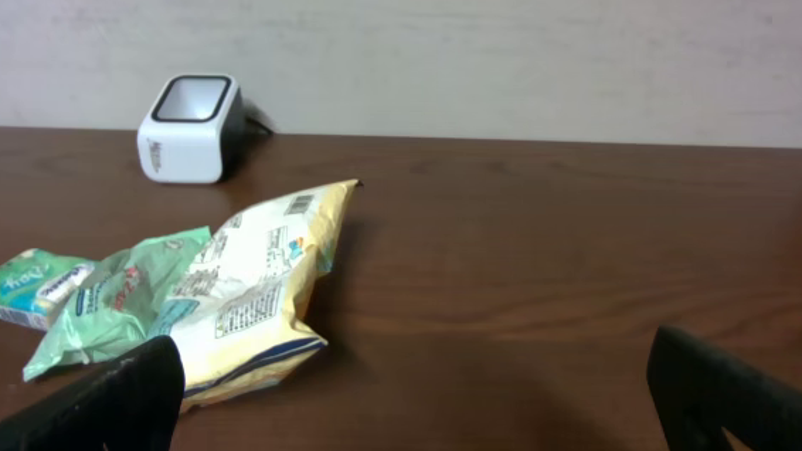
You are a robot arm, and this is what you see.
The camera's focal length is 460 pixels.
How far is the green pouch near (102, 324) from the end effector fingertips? 0.259 m
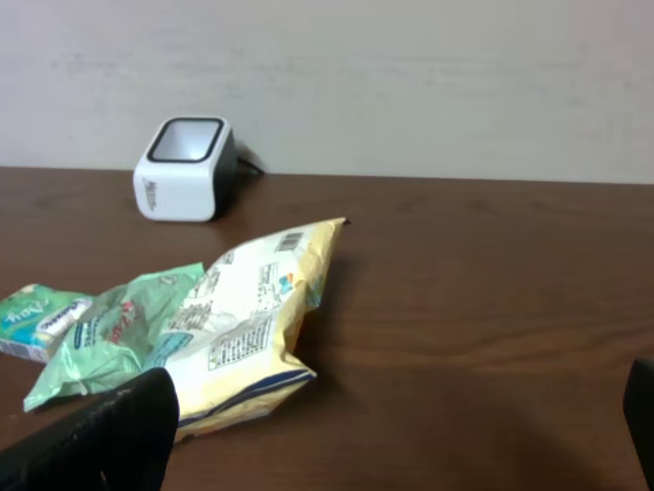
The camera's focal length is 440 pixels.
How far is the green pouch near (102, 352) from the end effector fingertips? 0.258 m
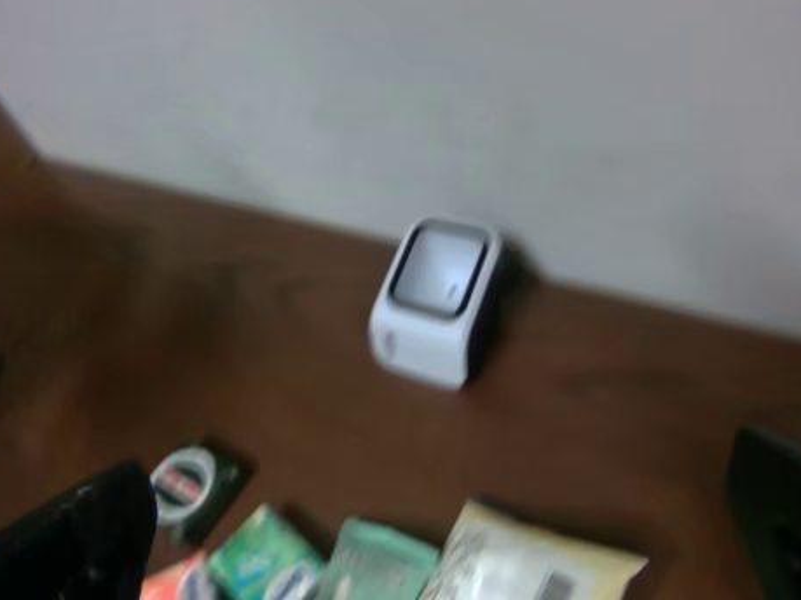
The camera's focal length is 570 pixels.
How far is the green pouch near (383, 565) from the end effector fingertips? 0.301 m
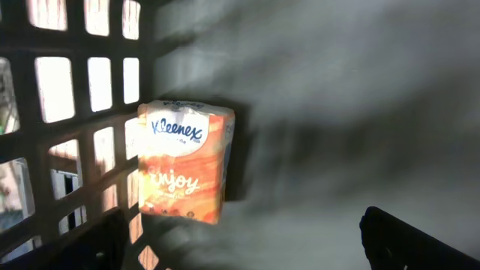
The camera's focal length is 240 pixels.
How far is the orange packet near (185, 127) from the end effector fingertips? 0.064 m
